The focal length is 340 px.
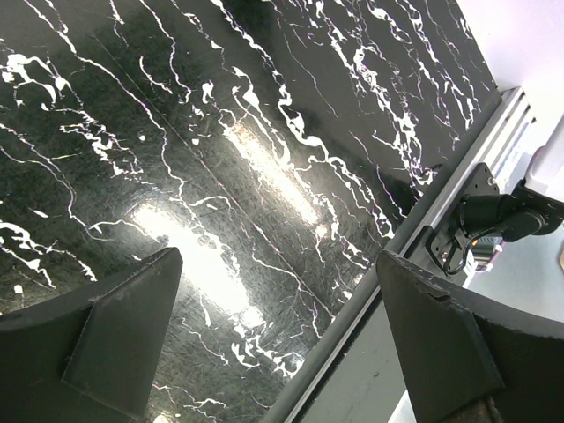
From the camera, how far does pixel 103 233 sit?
0.953 ft

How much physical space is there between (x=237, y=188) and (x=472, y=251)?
416mm

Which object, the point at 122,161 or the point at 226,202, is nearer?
the point at 122,161

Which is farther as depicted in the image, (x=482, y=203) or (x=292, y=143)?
(x=482, y=203)

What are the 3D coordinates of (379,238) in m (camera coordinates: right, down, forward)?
(0.126, 0.031, 0.451)

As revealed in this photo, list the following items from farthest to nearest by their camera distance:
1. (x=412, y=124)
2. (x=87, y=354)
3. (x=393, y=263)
(x=412, y=124) > (x=393, y=263) > (x=87, y=354)

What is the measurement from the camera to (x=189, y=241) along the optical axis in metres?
0.33

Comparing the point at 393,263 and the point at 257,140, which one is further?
the point at 257,140

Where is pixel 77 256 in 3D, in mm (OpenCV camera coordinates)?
(-170, 35, 280)

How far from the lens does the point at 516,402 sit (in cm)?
6.4

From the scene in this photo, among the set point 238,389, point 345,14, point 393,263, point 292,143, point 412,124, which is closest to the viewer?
point 393,263

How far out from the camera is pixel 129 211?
30.2 centimetres

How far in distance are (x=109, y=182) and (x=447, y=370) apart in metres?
0.29

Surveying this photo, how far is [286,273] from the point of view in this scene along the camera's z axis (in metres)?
0.38

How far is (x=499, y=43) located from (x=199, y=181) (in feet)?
2.02

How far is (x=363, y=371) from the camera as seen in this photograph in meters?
0.43

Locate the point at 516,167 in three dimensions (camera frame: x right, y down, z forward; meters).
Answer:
(0.432, -0.087, 0.630)

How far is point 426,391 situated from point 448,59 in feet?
1.89

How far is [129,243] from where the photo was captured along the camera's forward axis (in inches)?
11.83

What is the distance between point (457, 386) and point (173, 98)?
1.050ft

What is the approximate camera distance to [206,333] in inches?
13.09

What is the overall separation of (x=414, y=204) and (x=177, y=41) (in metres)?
0.36

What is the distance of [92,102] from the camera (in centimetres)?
28.9
